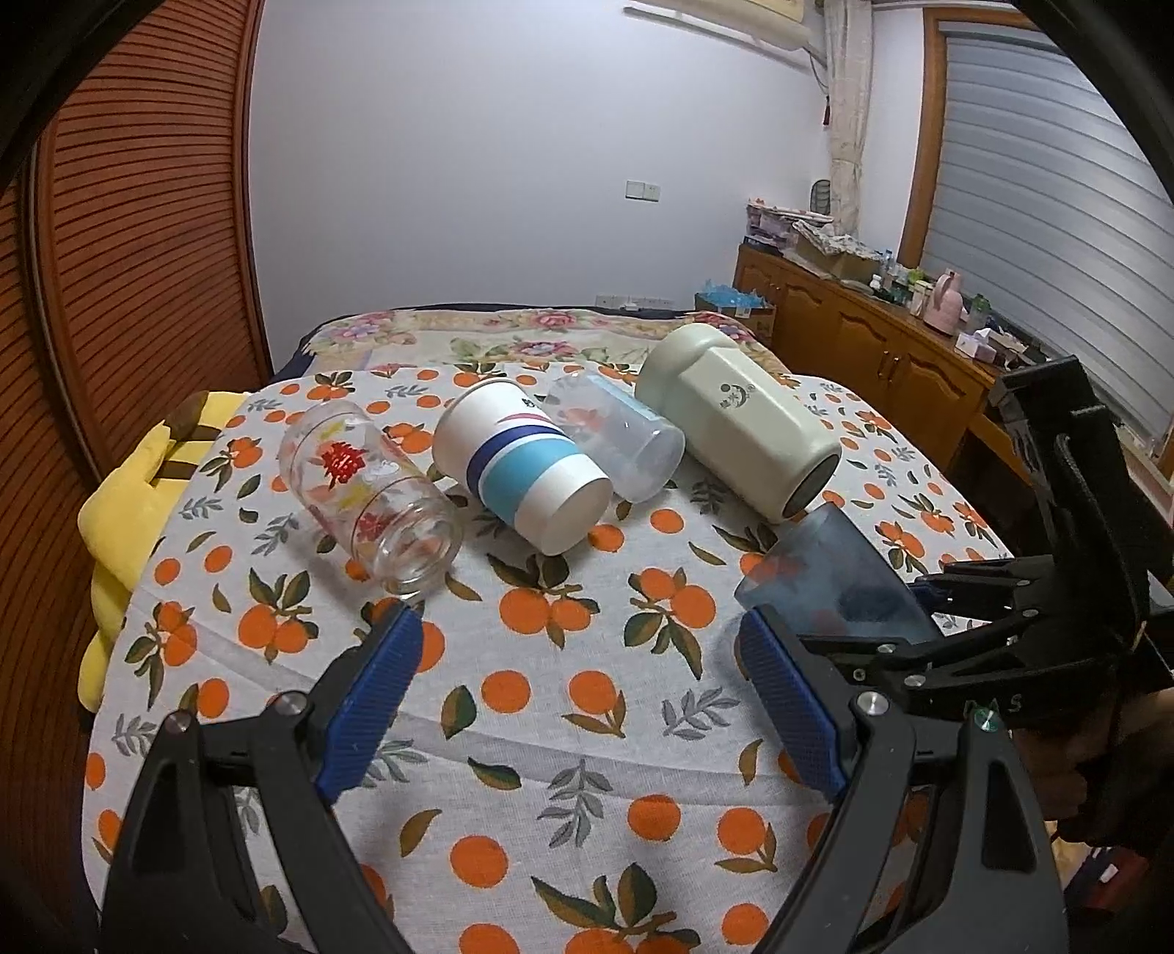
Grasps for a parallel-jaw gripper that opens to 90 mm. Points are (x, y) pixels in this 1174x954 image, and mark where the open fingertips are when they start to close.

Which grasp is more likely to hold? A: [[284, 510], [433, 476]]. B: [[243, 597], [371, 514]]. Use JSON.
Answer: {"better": "A", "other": "finger_hits_object"}

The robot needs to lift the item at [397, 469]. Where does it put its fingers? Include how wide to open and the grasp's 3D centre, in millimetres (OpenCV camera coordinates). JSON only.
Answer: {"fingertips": [[299, 536], [405, 448]], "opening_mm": 85, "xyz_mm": [-121, 0, 217]}

